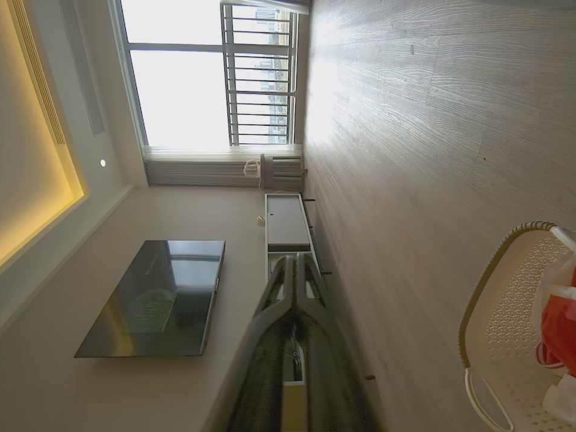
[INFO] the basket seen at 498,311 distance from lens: 0.47 m
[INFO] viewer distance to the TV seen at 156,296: 2.09 m
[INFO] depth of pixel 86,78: 3.18 m
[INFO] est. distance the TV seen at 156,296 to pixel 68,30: 2.91 m
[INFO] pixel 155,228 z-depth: 2.98 m
